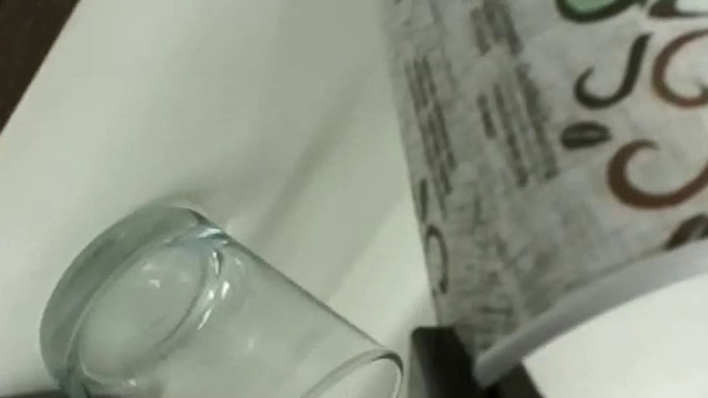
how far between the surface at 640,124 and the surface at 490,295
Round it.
It's about 3 centimeters.

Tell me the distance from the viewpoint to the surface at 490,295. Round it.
Roughly 15 centimeters.

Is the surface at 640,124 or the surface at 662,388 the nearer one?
That would be the surface at 640,124.

